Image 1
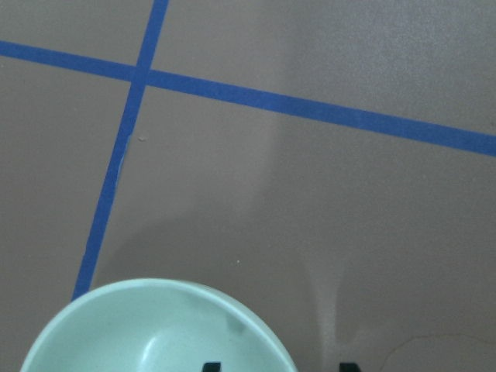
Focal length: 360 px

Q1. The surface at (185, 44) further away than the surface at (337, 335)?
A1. yep

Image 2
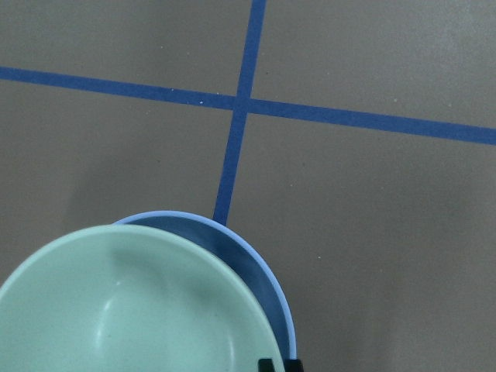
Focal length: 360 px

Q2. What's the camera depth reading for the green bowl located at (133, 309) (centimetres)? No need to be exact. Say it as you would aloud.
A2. twenty centimetres

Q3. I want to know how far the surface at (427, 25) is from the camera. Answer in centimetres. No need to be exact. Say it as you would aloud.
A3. twenty-three centimetres

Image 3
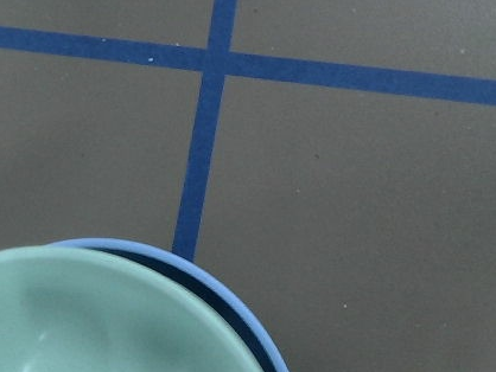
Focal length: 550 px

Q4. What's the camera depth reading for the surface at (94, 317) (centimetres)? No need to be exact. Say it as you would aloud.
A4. nineteen centimetres

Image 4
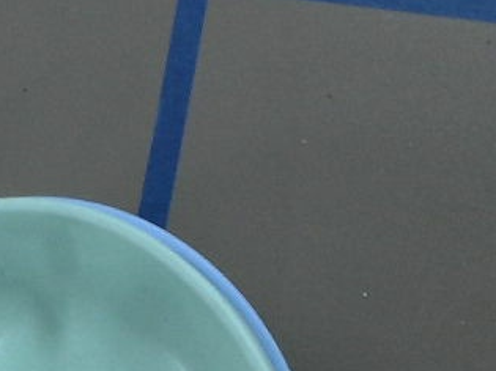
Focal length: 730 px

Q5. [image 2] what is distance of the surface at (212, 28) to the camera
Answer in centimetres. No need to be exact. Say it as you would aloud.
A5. twenty-five centimetres

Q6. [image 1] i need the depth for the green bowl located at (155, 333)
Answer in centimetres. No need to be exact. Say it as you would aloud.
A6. nineteen centimetres

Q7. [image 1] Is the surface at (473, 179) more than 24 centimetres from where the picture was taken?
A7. nope

